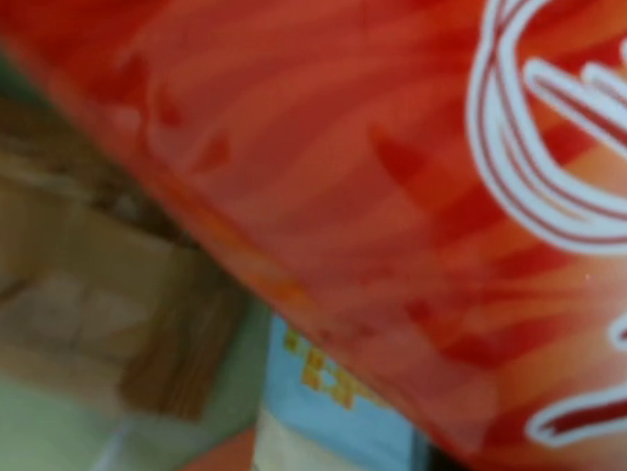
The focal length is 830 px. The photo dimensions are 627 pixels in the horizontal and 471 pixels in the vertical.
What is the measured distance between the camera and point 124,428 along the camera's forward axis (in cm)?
19.6

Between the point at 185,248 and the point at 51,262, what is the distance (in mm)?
25

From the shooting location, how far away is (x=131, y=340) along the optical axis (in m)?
0.159

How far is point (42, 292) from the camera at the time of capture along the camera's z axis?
15.5 cm

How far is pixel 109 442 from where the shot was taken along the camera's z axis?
0.638 feet

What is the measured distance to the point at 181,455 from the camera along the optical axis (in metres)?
0.199

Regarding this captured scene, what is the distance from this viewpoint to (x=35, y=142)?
0.149 meters

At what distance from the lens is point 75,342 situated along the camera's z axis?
0.159 meters

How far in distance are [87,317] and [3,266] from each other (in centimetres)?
1.8

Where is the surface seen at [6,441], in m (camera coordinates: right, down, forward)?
(-0.071, 0.048, 0.191)

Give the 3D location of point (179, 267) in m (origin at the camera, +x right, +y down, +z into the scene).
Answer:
(-0.025, 0.006, 0.155)

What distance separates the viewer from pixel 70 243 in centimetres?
15.1

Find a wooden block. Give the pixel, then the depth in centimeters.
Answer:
[15, 300], 15.5 centimeters

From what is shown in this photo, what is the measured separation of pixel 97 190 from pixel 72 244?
0.011 meters

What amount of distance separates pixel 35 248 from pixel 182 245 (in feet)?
0.088
